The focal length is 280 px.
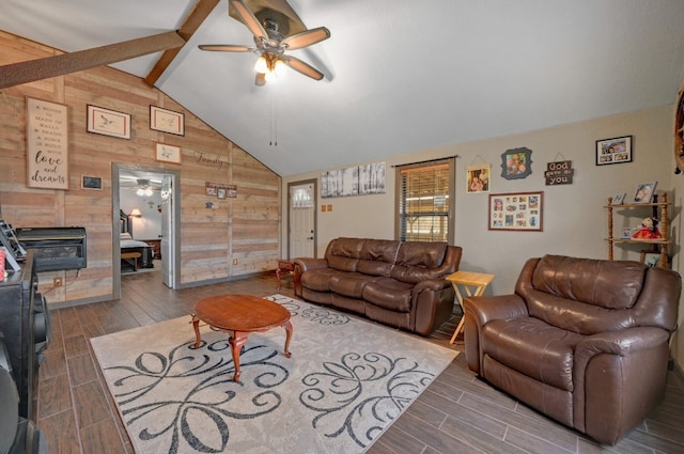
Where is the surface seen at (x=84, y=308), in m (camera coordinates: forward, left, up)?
(3.88, 3.57, -1.13)

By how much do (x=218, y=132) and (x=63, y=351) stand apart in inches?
163

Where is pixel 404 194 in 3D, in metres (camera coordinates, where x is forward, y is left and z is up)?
(4.56, -1.02, 0.52)

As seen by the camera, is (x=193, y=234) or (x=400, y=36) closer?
(x=400, y=36)

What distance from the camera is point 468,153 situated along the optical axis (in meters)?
3.86

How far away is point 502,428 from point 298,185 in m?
5.34

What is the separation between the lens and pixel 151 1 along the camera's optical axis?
2963 mm

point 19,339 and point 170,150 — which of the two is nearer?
point 19,339

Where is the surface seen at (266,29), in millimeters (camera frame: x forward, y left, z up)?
(2486, 671, 1760)

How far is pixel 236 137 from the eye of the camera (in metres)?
5.45

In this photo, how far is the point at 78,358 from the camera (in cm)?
250

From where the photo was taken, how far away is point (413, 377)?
2277 millimetres

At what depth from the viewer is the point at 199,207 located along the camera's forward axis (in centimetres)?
523

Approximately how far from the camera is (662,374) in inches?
71.8

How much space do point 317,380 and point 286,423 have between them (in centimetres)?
48

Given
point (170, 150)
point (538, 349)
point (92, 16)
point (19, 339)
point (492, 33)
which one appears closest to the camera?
point (19, 339)

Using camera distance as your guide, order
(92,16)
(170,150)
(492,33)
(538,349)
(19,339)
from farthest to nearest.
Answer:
1. (170,150)
2. (92,16)
3. (492,33)
4. (538,349)
5. (19,339)

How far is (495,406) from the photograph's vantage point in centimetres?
195

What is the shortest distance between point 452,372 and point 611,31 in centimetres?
304

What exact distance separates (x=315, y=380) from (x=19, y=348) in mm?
1697

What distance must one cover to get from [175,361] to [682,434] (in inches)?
143

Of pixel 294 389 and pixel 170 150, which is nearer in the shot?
pixel 294 389

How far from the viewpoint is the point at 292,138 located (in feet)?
16.4
